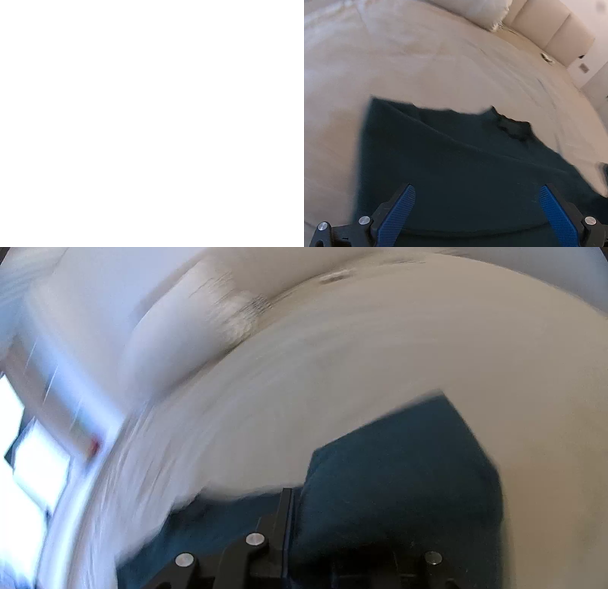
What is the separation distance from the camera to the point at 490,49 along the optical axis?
76.7 centimetres

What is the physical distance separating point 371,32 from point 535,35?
1.619 metres

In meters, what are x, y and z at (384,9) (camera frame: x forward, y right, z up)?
(0.564, -0.323, 0.493)

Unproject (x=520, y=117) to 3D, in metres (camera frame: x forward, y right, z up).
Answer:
(0.462, 0.183, 0.018)

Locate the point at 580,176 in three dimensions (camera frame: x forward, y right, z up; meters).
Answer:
(0.408, 0.385, -0.161)

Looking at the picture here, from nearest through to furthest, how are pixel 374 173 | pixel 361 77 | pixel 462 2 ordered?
1. pixel 374 173
2. pixel 361 77
3. pixel 462 2

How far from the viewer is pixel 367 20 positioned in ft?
1.459

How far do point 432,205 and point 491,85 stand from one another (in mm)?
405

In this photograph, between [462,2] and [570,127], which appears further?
[462,2]

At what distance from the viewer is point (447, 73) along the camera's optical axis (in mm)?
437

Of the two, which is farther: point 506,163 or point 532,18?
point 532,18

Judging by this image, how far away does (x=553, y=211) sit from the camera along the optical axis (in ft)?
0.242

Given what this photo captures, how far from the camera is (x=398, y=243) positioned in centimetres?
15.2

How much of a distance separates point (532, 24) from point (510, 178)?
1.692 metres

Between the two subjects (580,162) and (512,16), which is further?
(512,16)

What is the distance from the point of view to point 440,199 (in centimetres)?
21.2

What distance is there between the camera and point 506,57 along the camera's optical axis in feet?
2.606

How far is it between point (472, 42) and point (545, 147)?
0.561 metres

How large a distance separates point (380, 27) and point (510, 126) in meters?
0.497

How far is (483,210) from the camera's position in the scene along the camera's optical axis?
0.229 m

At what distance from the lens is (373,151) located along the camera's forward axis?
0.714 ft

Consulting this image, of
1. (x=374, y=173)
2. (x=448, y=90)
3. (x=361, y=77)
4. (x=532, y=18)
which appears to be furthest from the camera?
(x=532, y=18)
